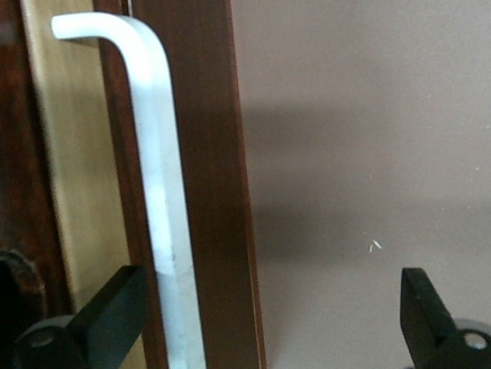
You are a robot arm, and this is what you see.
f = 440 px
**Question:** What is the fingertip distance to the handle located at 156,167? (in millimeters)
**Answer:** 67

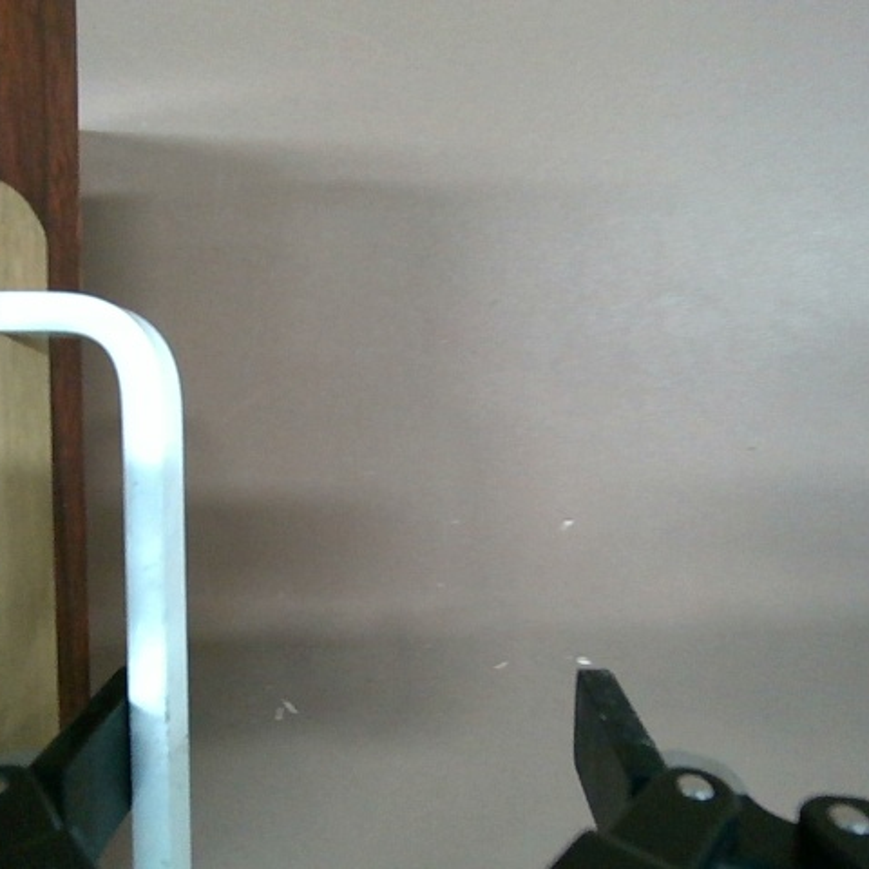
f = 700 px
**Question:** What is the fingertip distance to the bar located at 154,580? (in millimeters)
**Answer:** 63

